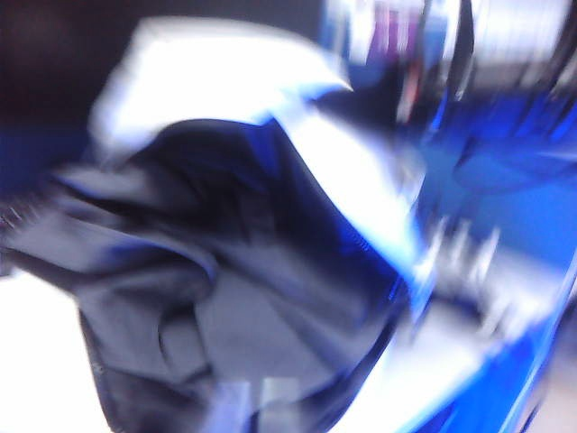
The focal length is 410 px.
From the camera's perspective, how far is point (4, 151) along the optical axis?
1.785ft

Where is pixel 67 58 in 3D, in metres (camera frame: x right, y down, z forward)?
(-0.274, -0.191, 0.492)

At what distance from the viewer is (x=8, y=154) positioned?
549 mm

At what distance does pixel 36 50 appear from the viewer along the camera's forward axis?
0.469m

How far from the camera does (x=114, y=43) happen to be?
51.9cm

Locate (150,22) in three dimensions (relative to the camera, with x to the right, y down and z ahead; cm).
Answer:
(-19.0, -25.5, 53.7)

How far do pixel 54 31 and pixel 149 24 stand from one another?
114 mm

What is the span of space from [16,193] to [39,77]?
7.07 inches

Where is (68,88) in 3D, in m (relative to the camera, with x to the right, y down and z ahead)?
(-0.280, -0.159, 0.508)

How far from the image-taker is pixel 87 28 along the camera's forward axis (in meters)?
0.494

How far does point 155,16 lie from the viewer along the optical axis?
0.538m

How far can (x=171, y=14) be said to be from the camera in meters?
0.550

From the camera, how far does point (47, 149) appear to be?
57.4 cm

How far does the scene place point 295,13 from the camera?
671 millimetres
